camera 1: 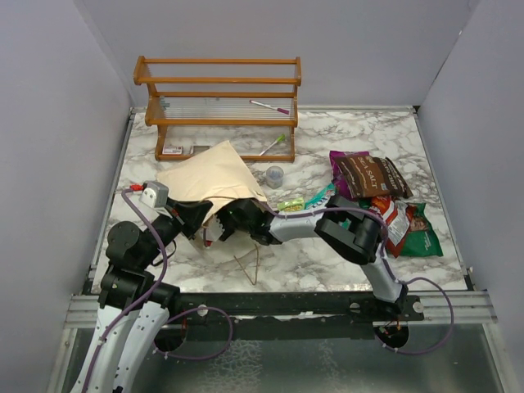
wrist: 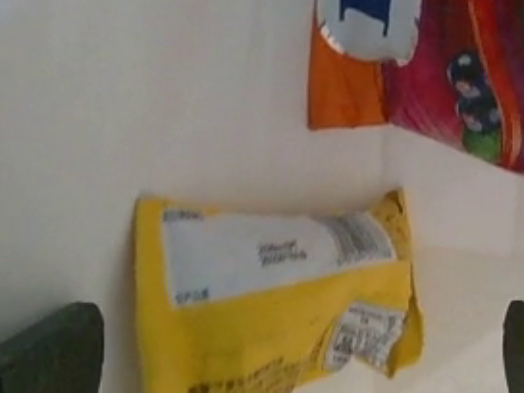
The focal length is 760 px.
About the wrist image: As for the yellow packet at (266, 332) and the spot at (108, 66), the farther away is the yellow packet at (266, 332).
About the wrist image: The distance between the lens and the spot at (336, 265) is 8.1 inches.
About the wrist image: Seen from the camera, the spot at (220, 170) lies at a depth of 7.4 inches.
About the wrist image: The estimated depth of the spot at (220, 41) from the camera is 7.0 inches.
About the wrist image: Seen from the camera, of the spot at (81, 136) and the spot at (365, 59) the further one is the spot at (365, 59).
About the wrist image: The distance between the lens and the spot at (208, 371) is 6.7 inches.
